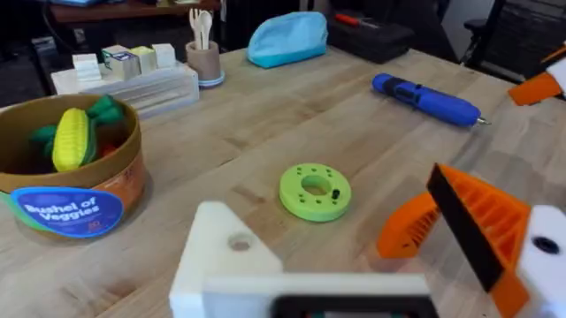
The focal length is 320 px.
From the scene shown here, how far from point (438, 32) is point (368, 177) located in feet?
5.261

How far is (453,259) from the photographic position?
13.89 inches

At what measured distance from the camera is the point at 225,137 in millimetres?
489

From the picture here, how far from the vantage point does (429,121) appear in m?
0.598

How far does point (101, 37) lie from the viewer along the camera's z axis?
4.416 ft

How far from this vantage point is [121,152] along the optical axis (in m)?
0.290

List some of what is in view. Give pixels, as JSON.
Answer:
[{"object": "bare cream-white wedge", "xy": [225, 252]}]

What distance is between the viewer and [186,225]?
1.152ft

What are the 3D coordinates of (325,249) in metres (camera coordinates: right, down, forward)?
(0.049, 0.094, 0.346)

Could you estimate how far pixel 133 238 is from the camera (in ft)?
1.086

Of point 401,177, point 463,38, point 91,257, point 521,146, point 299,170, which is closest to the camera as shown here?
point 91,257

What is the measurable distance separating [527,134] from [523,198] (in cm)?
21.6

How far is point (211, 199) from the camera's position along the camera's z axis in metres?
0.386

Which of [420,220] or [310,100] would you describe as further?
[310,100]

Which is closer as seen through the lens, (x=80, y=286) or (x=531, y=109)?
(x=80, y=286)

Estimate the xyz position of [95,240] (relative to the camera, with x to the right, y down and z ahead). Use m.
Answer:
(-0.186, 0.079, 0.325)

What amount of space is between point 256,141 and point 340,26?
496 mm

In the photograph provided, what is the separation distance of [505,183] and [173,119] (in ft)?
1.676
